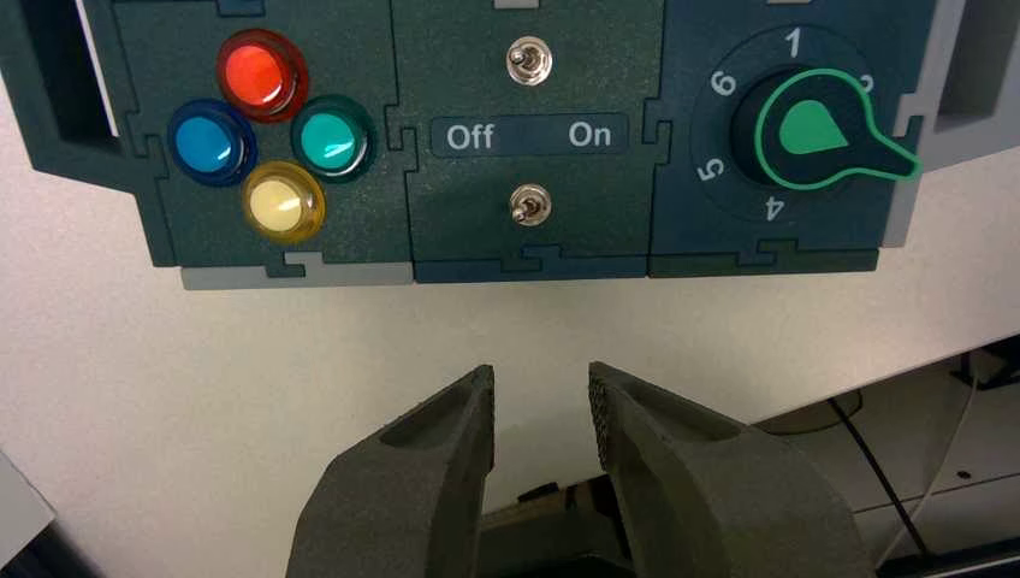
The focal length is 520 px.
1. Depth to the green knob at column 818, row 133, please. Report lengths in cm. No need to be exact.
about 18 centimeters
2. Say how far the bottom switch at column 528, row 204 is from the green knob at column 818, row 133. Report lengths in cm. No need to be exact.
about 11 centimeters
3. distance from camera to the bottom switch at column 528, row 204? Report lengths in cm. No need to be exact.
about 21 centimeters
